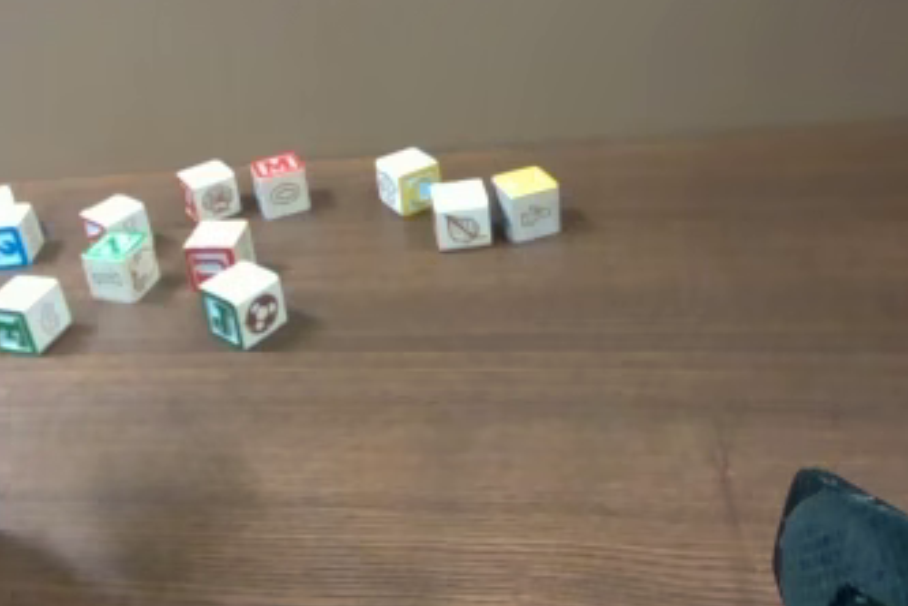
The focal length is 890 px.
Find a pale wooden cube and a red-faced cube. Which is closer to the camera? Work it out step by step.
Pale wooden cube: at (241, 293), depth ≈ 44.3 cm
Red-faced cube: at (216, 244), depth ≈ 49.0 cm
Depths: 44.3 < 49.0
Answer: pale wooden cube
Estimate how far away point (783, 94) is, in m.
0.591
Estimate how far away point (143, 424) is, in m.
0.403
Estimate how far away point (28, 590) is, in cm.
32.5
